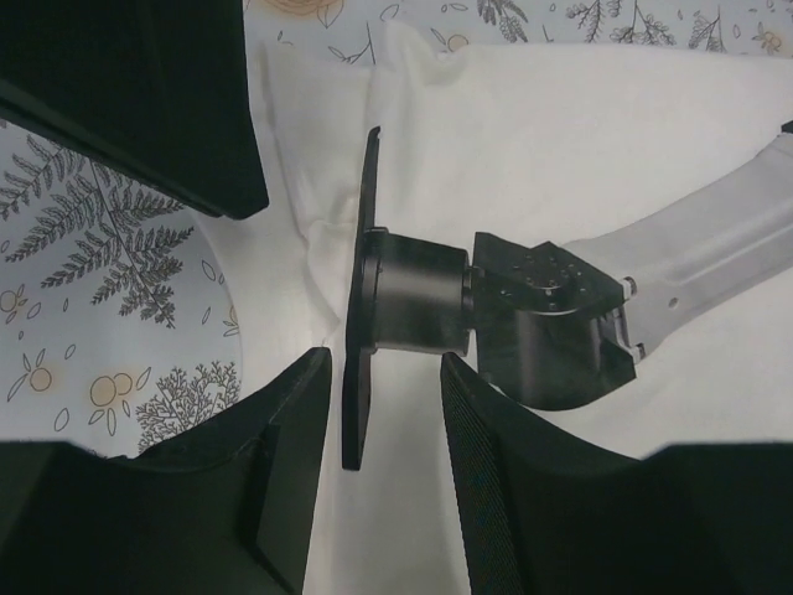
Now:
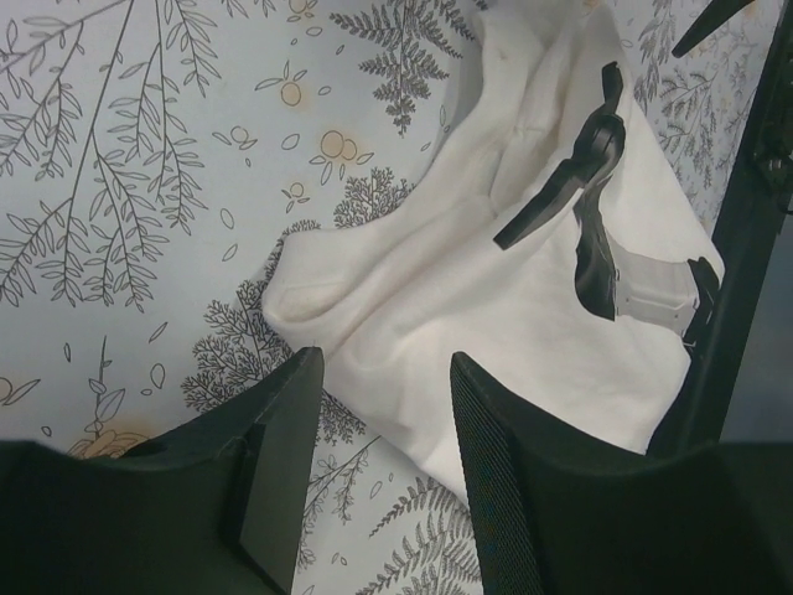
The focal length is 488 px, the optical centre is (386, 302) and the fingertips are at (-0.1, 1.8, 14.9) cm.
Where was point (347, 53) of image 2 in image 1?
[74, 302]
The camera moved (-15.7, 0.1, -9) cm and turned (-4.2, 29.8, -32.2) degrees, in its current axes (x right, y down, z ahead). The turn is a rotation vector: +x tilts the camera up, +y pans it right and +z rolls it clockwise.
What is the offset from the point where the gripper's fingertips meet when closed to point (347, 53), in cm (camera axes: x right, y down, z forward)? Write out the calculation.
In image 1: (74, 302)
Lens distortion: small
With the camera's turn undone = (74, 302) rotated by (4.2, -29.8, 32.2) degrees = (-415, -154)
Shift in x = -415 - 347 = -762 px
Pixels from centre = -415 - 386 = -801 px
Depth = (focal length * move right - pixels from centre * move ahead) / shift = (488 * (-15.7) - (-801) * (-9)) / (-762) = (-7661.6 - 7209) / (-762) = -14870.6 / (-762) = 19.5 cm
Right of the camera = (x - centre x) * depth / focal length = (347 - 386) * 19.5 / 488 = -1.6 cm
Down from the camera = (y - centre y) * depth / focal length = (53 - 302) * 19.5 / 488 = -9.9 cm
Offset = (right, down, depth) - fingertips = (-1.6, -9.9, 19.5) - (-0.1, 1.8, 14.9) = (-1.5, -11.7, 4.6) cm
Between the fingers? no
